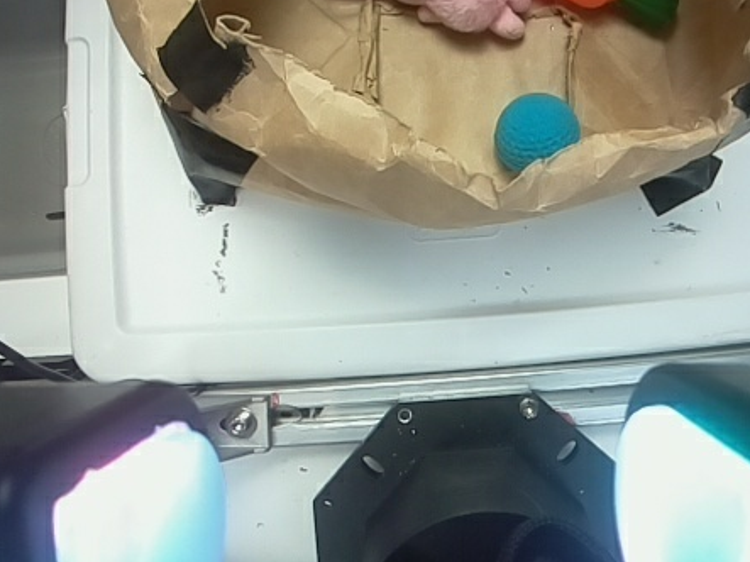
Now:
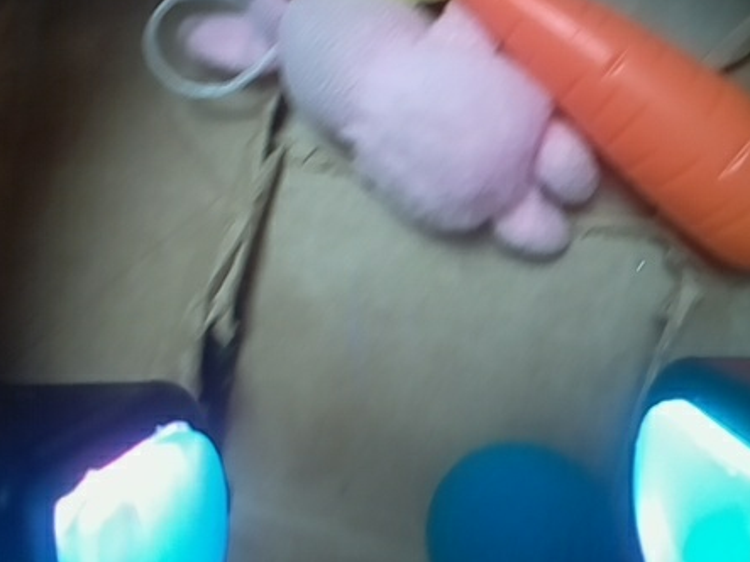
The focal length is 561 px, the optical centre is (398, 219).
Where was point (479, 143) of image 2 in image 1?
out of view
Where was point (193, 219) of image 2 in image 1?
[337, 53]
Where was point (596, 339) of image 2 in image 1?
[543, 63]
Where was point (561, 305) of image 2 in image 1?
[524, 52]
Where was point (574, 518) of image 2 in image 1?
[557, 110]
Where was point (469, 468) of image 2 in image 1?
[508, 112]
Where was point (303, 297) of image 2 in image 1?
[404, 77]
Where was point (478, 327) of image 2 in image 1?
[490, 70]
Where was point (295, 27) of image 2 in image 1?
out of view
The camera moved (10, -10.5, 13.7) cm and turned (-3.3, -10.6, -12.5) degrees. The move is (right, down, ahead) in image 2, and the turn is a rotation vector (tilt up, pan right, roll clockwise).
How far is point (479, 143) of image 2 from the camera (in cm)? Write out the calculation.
In image 1: out of view, so can't triangulate
Depth by eye ≈ 11.2 cm
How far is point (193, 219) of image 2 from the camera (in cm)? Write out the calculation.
In image 1: (337, 53)
Lens distortion: small
With the camera's turn undone = (337, 53) rotated by (3.3, 10.6, 12.5) degrees = (482, 19)
Shift in x = 482 - 193 = 289 px
Pixels from centre = 482 - 398 = 84 px
Depth = (focal length · move right - pixels from centre · move ahead) / shift = (561 · 10 - 84 · 13.7) / 289 = (5610 - 1150.8) / 289 = 4459.2 / 289 = 15.4 cm
